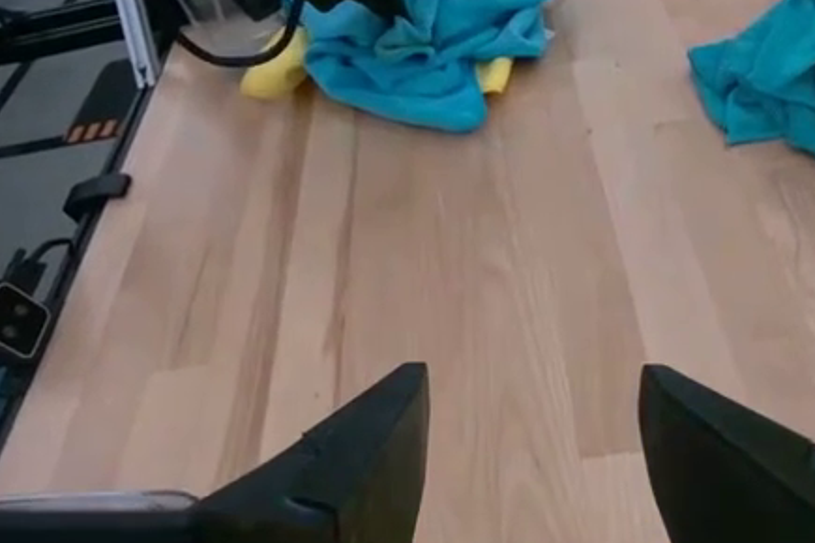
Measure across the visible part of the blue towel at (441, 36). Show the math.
Actual span: about 20.5 cm
Opposite edges: (311, 36), (546, 36)
Span in pixels = 546 - 311 = 235 px
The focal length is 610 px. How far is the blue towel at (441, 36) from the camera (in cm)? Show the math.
Distance from the camera = focal length * actual span / span in pixels = 610 * 20.5 / 235 = 53.2 cm
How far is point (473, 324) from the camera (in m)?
0.387
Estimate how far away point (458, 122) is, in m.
0.487
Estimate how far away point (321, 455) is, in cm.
6.9
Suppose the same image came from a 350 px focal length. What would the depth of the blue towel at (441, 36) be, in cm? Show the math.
Distance from the camera = focal length * actual span / span in pixels = 350 * 20.5 / 235 = 30.5 cm
